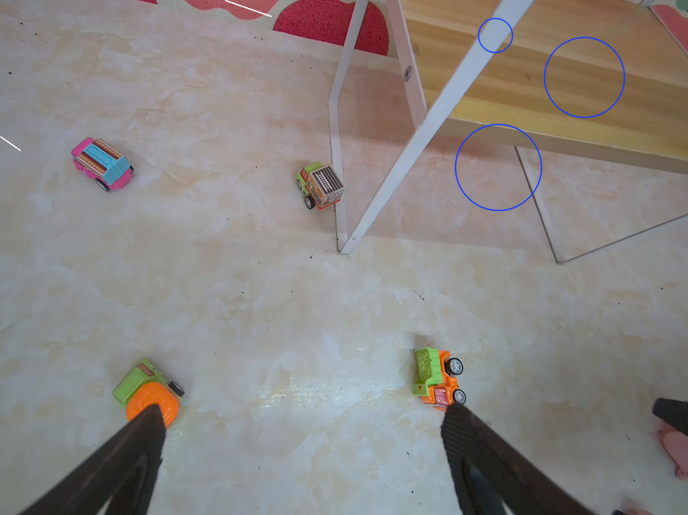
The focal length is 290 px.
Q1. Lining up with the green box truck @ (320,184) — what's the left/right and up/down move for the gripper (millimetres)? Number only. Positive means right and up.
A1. (18, 16)

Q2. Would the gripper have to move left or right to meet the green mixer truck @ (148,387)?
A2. left

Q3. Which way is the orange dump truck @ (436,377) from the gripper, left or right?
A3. right

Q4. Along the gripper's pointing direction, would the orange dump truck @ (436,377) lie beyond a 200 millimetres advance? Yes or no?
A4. no

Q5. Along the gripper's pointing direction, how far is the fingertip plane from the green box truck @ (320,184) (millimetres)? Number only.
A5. 215

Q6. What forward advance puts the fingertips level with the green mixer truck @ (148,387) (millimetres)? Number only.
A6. 71

